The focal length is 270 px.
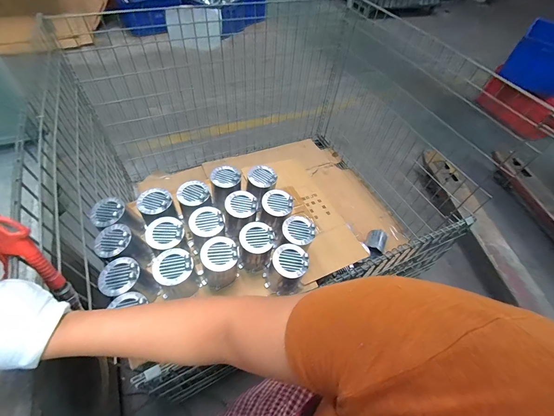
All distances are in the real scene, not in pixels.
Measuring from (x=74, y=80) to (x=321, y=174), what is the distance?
44.39 inches

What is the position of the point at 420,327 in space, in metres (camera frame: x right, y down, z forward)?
(0.088, 0.073, 0.167)

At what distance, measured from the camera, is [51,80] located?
73.3 centimetres

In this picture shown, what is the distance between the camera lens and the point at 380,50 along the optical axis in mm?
1131

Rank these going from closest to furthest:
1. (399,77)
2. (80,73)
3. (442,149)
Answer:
(80,73)
(399,77)
(442,149)

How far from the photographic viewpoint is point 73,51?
2.938 ft

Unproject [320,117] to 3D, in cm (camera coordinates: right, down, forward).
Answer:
(26.7, -54.7, 164.7)

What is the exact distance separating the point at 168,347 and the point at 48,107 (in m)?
0.688

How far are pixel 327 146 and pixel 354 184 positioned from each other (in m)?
0.370

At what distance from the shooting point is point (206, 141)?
1457 millimetres

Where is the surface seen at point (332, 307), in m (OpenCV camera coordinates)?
(0.045, 0.082, 0.222)

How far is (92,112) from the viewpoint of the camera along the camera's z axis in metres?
1.009

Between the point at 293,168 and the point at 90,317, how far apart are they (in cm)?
77.1

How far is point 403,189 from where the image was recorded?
1.618 m

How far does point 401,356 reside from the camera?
16.3cm

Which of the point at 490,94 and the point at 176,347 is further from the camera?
the point at 490,94

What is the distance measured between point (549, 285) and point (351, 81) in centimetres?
131.0

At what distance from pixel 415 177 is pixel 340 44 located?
88.8 centimetres

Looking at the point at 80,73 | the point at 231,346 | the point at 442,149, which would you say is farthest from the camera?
the point at 442,149

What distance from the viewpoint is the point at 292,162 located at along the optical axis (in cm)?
100.3

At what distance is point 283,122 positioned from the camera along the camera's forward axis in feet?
5.212

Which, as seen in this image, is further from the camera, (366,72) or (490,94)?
(366,72)
